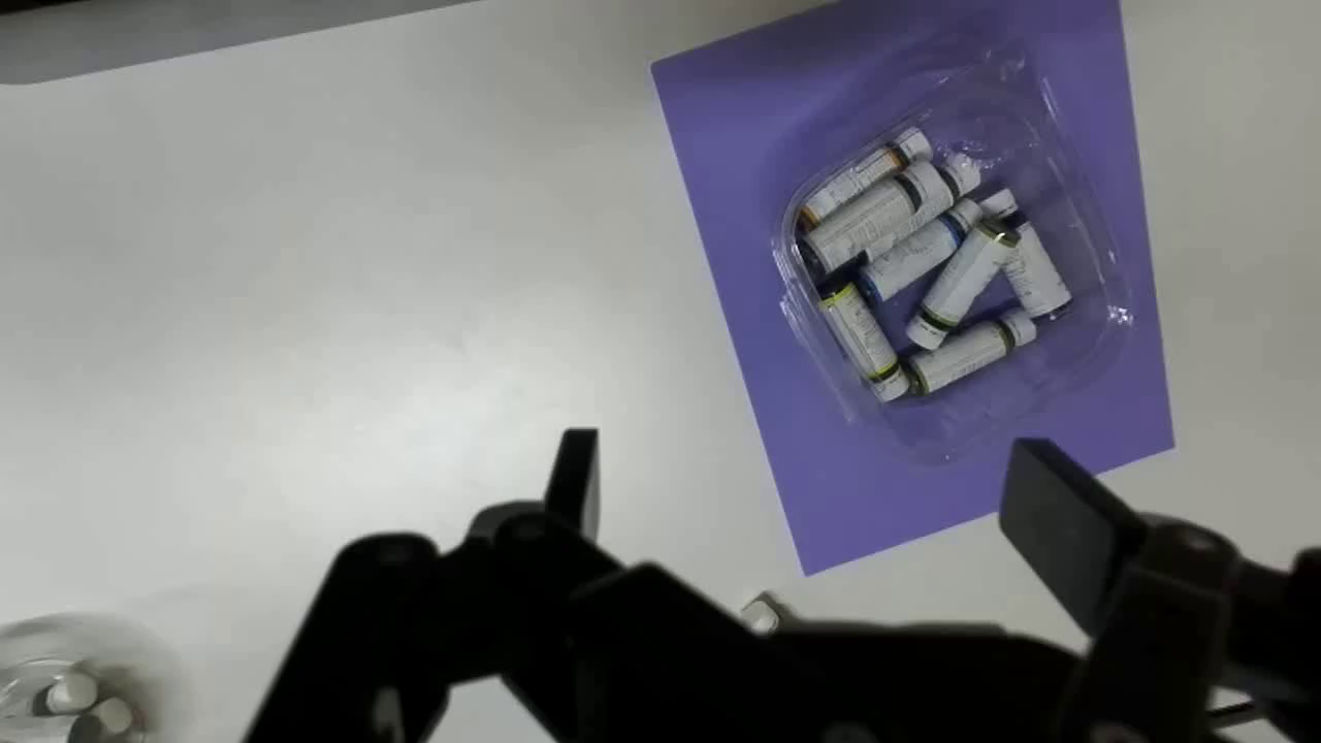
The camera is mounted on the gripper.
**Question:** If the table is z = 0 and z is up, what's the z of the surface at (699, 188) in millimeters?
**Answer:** 0 mm

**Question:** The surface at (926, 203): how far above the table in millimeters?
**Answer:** 28 mm

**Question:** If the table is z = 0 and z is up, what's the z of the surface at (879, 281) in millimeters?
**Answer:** 24 mm

